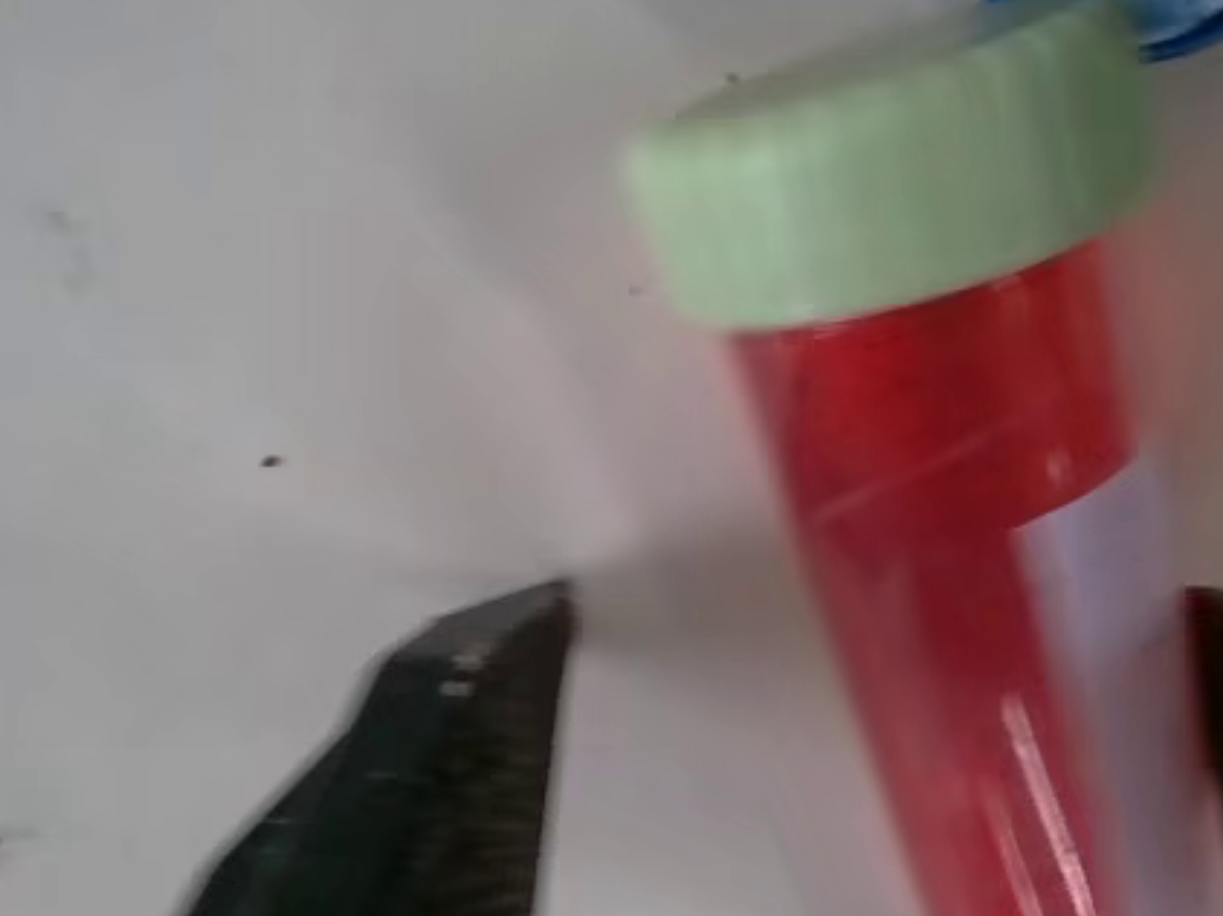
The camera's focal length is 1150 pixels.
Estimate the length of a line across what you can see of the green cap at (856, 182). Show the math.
True size ≈ 3.3 cm
Edge pixels: (653, 248), (1144, 91)
Size in pixels = sqrt((1144 - 653)^2 + (248 - 91)^2) = 515 px
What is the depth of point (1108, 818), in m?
0.088
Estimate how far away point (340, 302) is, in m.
0.089
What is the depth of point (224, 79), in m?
0.083
